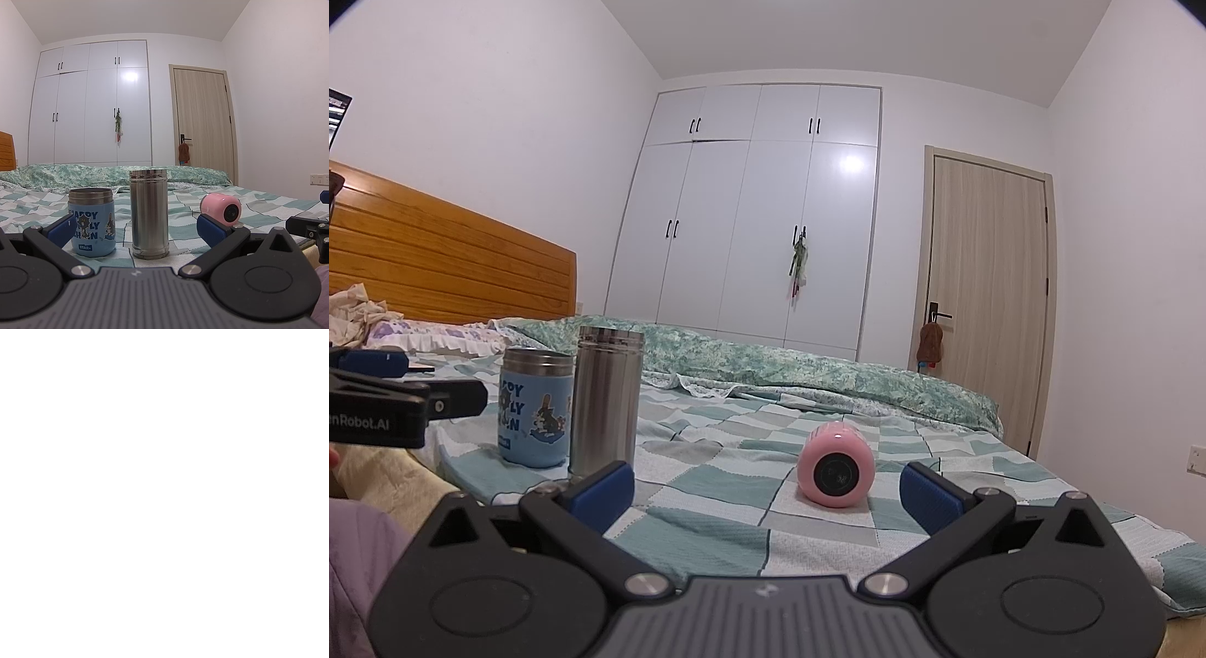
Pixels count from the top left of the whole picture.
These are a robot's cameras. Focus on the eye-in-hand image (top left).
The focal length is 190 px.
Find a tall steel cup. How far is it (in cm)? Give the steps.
Pixel: (149, 214)
Opposite edges: (131, 215), (168, 213)
Size in pixels = sqrt((168 - 131)**2 + (215 - 213)**2) = 37 px
Actual size ~ 6.0 cm
Distance = focal length * actual size / size in pixels = 190 * 6.0 / 37 = 30.8 cm
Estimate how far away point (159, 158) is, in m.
2.33
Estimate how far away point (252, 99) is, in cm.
192.8
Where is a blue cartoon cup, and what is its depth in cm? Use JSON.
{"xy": [92, 223], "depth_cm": 27.6}
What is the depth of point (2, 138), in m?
1.65
